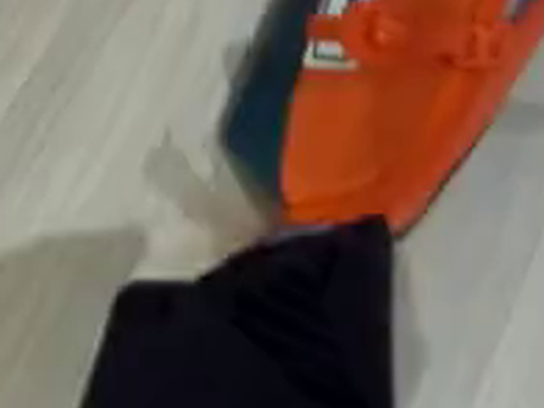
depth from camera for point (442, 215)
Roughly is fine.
The camera is 38 cm from point (442, 215).
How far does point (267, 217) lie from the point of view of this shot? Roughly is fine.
35 cm from the camera.
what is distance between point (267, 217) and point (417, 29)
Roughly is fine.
I get 9 cm.
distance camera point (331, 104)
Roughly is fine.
It's about 32 cm away.
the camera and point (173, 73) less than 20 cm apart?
no
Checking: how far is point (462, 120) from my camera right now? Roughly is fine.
It's about 30 cm away.
